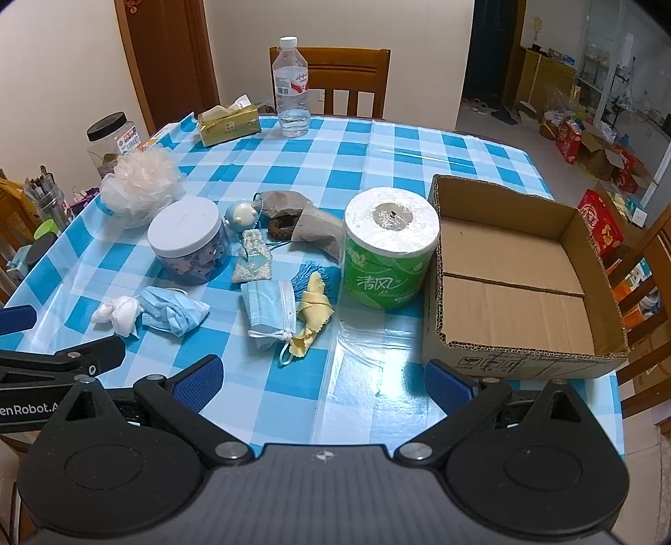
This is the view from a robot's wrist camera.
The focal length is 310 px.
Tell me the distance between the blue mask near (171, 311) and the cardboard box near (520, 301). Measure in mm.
About 411 millimetres, straight-line.

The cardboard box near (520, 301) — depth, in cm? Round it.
Roughly 33 centimetres.

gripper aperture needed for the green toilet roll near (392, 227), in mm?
It's about 87 millimetres across.

